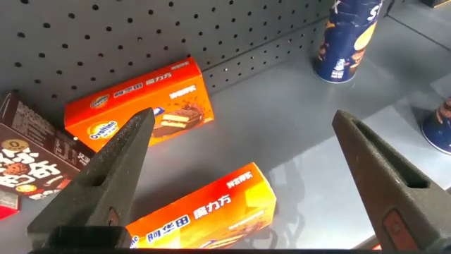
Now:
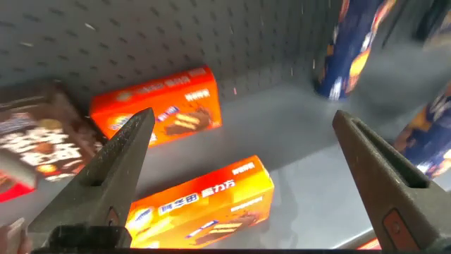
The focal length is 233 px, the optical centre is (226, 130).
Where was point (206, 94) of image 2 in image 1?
[193, 89]
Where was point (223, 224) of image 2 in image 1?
[222, 240]
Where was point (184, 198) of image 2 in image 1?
[173, 222]
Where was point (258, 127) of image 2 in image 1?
[255, 118]
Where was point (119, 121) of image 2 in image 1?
[99, 130]
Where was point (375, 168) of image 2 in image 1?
on the gripper
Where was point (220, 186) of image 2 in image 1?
[214, 204]
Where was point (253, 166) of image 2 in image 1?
[251, 175]
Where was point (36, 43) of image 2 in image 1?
out of view
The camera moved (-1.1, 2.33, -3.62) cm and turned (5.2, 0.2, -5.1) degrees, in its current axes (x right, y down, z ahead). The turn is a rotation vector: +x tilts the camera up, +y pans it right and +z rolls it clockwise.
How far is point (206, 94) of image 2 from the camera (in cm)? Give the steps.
Match in image 1: (193, 89)
Lens distortion: small
Corrected for the turn = (193, 89) rotated by (-5.2, -0.2, 5.1) degrees = (195, 108)
Disparity in y = 108 - 94 = 14 px
Pixels from centre = 108 - 130 = -22 px
Depth = (focal length * move down - pixels from centre * move ahead) / disparity = (233 * 2.33 - (-22) * (-3.62)) / 14 = (542.89 - 79.64) / 14 = 463.25 / 14 = 33.1 cm
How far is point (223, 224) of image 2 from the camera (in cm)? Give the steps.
Match in image 1: (222, 240)
Lens distortion: small
Corrected for the turn = (222, 240) rotated by (-5.2, -0.2, 5.1) degrees = (210, 266)
Disparity in y = 266 - 224 = 42 px
Pixels from centre = 266 - 130 = 136 px
Depth = (focal length * move down - pixels from centre * move ahead) / disparity = (233 * 2.33 - 136 * (-3.62)) / 42 = (542.89 - (-492.32)) / 42 = 1035.21 / 42 = 24.6 cm
